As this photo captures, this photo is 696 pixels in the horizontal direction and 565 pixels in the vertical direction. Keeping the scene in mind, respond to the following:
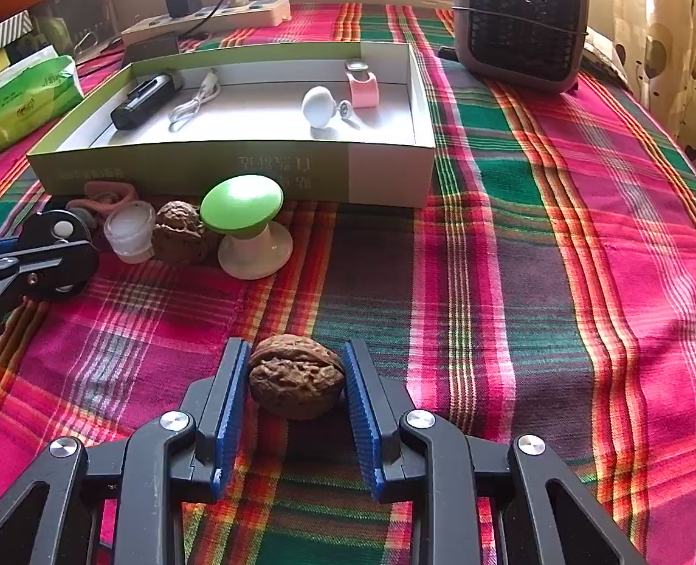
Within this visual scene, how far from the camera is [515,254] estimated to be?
161 millimetres

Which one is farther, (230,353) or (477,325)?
(477,325)

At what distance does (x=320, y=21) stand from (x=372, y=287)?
41.7 cm

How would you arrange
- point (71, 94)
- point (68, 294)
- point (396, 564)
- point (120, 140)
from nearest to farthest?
1. point (396, 564)
2. point (68, 294)
3. point (120, 140)
4. point (71, 94)

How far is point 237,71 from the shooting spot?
0.256 meters

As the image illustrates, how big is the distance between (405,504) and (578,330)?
0.099m

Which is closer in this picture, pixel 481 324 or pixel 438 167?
pixel 481 324

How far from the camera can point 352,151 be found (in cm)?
15.3

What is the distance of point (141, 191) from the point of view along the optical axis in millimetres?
179

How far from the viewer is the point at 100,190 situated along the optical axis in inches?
6.70

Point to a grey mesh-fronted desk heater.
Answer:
(521, 12)

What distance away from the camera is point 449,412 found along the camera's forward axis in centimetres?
11.7

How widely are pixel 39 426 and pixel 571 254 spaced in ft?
0.823

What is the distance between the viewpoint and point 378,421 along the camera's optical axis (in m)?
0.083

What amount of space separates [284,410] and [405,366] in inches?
1.85

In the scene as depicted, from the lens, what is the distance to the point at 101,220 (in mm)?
159

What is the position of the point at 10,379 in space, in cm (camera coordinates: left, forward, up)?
(15.1, 11.5, -4.9)

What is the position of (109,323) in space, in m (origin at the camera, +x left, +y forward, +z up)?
(0.101, 0.137, -0.020)
